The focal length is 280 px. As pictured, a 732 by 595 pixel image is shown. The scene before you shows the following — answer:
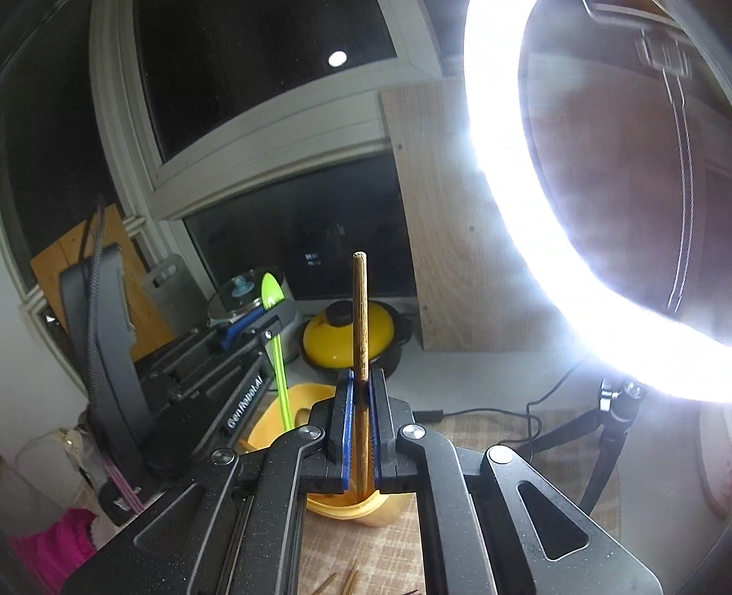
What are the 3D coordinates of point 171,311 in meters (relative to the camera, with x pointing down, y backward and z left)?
(0.019, -0.628, 0.505)

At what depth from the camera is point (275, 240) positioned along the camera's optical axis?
597 mm

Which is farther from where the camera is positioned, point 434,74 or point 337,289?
point 337,289

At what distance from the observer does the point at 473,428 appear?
1.076ft

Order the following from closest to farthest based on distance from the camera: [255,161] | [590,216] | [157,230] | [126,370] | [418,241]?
[126,370] → [590,216] → [418,241] → [255,161] → [157,230]

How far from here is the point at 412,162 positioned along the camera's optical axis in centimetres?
33.2

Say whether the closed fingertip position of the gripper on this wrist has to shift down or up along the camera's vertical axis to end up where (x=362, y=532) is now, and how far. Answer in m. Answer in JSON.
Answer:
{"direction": "down", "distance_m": 0.225}

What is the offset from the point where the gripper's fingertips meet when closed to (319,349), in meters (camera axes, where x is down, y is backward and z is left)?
(0.031, -0.281, 0.062)

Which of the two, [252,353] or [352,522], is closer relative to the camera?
[252,353]

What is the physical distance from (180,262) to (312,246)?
1.307ft

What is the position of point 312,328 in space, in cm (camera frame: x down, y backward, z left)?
(3.8, -44.4, 7.7)

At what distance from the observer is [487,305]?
0.395 metres

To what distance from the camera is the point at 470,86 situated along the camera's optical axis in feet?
0.363

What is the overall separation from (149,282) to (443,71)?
29.85 inches

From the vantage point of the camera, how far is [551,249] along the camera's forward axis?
130 mm

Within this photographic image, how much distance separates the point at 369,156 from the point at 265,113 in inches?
7.59

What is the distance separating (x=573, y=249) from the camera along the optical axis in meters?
0.120

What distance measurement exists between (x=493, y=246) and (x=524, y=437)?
0.849 ft

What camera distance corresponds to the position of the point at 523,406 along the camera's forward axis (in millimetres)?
329

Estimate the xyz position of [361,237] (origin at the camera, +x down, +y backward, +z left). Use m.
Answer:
(-0.129, -0.533, 0.000)

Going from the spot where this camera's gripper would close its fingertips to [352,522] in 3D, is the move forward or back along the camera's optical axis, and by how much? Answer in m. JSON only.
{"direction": "forward", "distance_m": 0.130}

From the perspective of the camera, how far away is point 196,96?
0.389 m

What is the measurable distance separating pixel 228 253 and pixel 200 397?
63.7cm

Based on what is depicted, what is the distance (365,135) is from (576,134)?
327 mm

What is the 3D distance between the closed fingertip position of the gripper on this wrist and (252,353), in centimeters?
6.3

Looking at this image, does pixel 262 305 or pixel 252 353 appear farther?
pixel 262 305

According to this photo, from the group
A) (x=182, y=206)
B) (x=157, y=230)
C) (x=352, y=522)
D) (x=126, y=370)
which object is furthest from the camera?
(x=157, y=230)
